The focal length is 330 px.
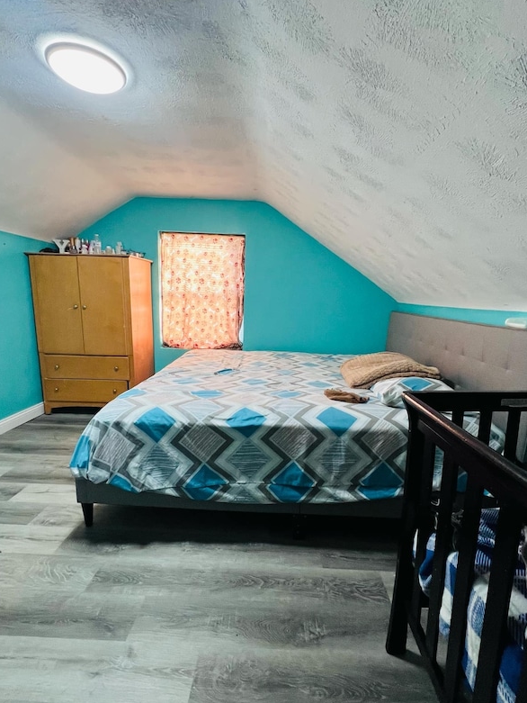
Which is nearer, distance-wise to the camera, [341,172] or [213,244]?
[341,172]

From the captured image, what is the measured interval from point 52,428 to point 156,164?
95.8 inches

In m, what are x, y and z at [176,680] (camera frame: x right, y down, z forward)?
(-0.28, 1.05, 1.05)

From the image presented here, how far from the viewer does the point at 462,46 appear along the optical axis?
810 millimetres

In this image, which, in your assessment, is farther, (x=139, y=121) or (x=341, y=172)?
(x=139, y=121)

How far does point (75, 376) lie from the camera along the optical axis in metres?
3.32

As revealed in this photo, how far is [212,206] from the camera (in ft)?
11.8

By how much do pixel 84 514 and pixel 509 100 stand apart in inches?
91.2

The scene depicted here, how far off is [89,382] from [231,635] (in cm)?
276

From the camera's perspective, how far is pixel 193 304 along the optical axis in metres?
3.80

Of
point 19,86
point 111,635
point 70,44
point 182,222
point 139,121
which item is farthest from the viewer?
point 182,222

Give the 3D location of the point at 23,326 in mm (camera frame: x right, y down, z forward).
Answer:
(-2197, -230, 3116)

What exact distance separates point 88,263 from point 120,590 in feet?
9.09

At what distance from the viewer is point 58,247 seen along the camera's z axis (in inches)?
135

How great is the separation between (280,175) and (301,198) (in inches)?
9.9

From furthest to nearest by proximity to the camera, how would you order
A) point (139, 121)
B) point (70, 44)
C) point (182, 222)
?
point (182, 222), point (139, 121), point (70, 44)

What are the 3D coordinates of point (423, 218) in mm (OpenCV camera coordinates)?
(769, -639, 1595)

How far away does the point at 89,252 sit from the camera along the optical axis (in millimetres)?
3252

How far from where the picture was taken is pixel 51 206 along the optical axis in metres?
2.92

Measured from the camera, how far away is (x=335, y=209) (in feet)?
7.54

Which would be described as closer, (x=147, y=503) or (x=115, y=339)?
(x=147, y=503)

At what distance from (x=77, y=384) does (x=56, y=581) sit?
7.33 feet

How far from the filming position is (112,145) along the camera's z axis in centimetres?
241
